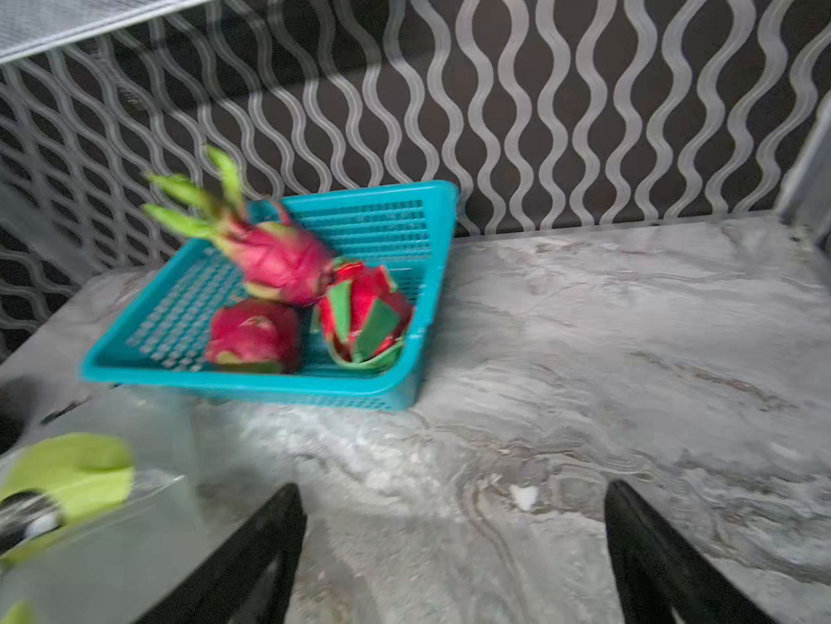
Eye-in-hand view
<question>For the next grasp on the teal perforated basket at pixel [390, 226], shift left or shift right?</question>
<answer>That's left.</answer>
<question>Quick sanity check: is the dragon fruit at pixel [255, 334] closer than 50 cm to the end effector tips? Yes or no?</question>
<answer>yes</answer>
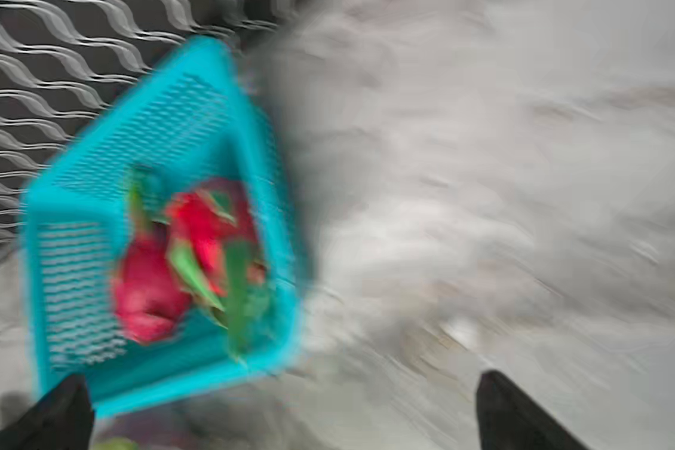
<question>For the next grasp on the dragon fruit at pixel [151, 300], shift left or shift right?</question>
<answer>That's left.</answer>
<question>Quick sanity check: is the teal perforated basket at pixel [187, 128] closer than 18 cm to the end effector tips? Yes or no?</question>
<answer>no</answer>
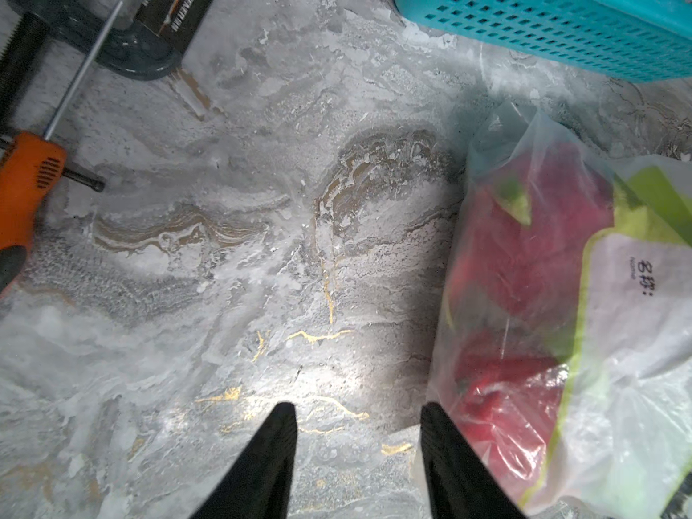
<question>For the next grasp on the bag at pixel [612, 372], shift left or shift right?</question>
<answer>That's right.</answer>
